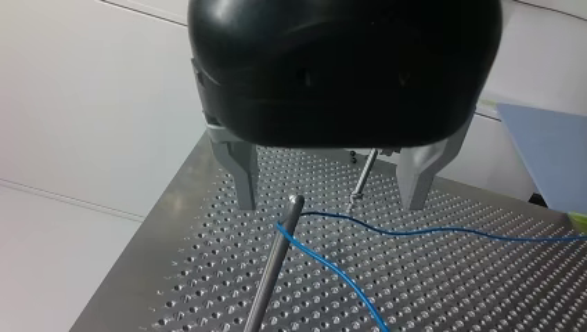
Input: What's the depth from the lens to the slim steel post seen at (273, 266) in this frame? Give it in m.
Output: Estimated at 0.294m.
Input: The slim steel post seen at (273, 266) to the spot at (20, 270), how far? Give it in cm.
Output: Somewhere around 115.1cm.
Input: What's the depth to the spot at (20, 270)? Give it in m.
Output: That's 1.152m.
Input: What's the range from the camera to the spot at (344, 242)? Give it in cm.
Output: 51.8cm from the camera.
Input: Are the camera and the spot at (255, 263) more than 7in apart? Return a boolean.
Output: true
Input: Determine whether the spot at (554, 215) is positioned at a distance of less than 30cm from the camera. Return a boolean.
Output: false
